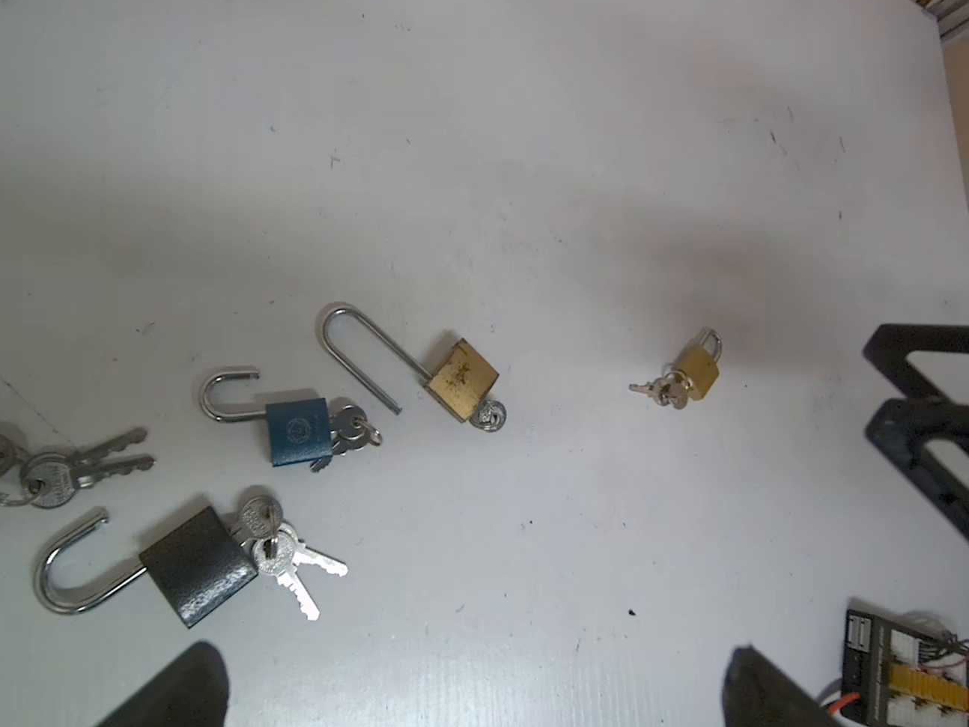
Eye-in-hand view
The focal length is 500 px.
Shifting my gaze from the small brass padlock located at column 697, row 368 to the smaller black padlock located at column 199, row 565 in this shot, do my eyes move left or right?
Left
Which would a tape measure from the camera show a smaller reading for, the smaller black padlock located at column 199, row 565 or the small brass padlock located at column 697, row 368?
The smaller black padlock
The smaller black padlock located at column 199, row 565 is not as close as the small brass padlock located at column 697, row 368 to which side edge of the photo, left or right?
Right
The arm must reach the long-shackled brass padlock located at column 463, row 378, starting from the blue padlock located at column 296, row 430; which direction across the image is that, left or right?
Right
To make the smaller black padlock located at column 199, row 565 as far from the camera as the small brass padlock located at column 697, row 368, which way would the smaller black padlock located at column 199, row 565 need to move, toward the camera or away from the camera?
Away from the camera
